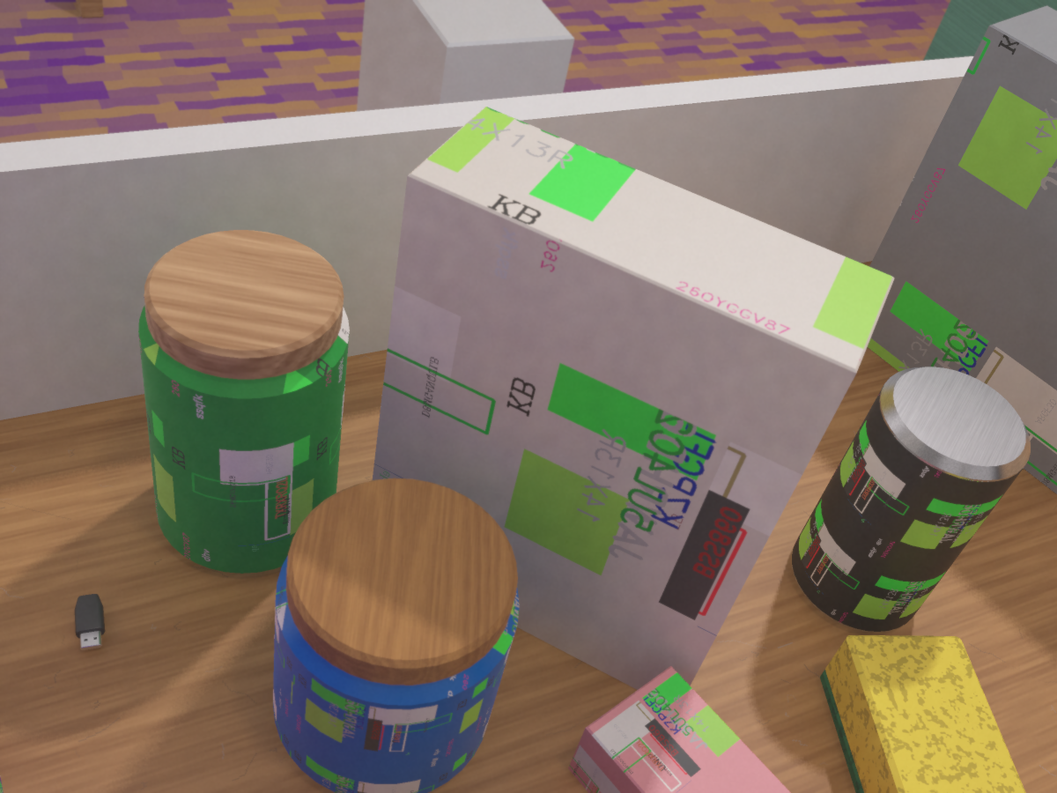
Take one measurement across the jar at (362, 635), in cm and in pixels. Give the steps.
Real span ≈ 8.5 cm
Edges: (275, 633), (513, 639)
Span in pixels = √((513 − 275)² + (639 − 633)²) = 238 px
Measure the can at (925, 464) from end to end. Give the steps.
Real span ≈ 13.2 cm
Edges: (819, 609), (985, 383)
Span in pixels = √((985 − 819)² + (609 − 383)²) = 280 px
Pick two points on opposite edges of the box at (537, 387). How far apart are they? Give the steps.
Real span ≈ 16.0 cm
Edges: (390, 326), (791, 494)
Span in pixels = √((791 − 390)² + (494 − 326)²) = 435 px
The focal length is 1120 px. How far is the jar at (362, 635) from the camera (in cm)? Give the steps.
Distance from the camera = focal length × real span ÷ span in pixels = 1120 × 8.5 ÷ 238 = 40.0 cm
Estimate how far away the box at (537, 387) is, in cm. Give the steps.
Distance from the camera = focal length × real span ÷ span in pixels = 1120 × 16.0 ÷ 435 = 41.2 cm
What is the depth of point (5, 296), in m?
0.49
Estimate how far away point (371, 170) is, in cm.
52.7
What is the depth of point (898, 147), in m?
0.69
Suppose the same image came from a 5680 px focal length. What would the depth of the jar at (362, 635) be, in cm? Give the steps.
Distance from the camera = focal length × real span ÷ span in pixels = 5680 × 8.5 ÷ 238 = 202.9 cm
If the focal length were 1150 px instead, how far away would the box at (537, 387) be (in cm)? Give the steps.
Distance from the camera = focal length × real span ÷ span in pixels = 1150 × 16.0 ÷ 435 = 42.3 cm
